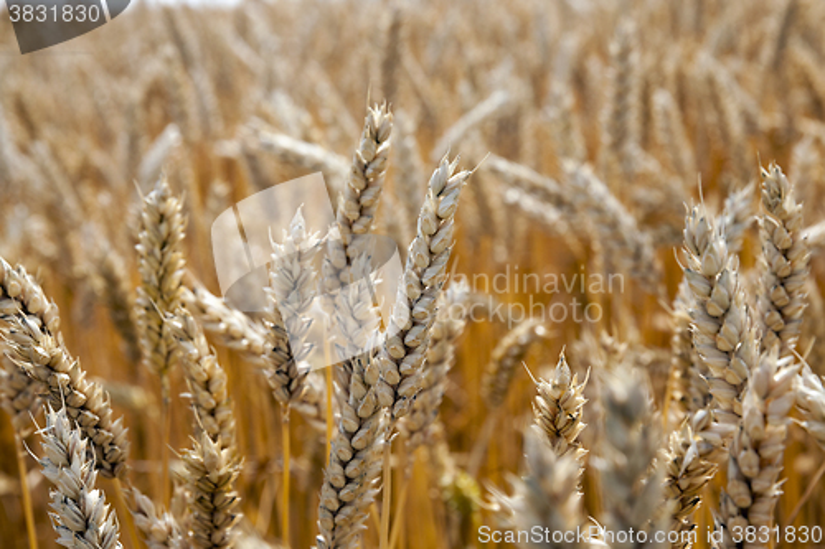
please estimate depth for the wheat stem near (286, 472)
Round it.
0.27 m
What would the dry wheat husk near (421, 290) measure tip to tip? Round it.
0.08 m
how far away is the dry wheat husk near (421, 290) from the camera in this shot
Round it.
0.22 m
